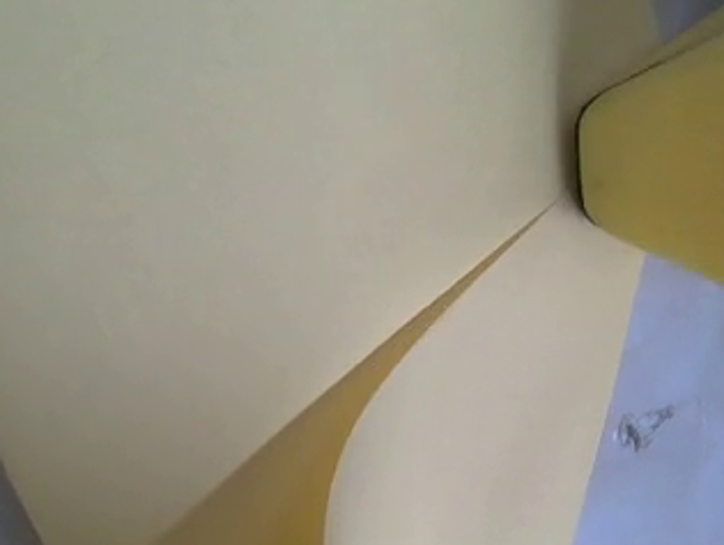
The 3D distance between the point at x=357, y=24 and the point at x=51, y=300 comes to 4.1 centimetres.
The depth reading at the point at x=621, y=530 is 12.4 centimetres.
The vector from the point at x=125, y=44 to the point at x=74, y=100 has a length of 0.7 centimetres.
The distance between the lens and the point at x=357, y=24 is 9.2 centimetres.
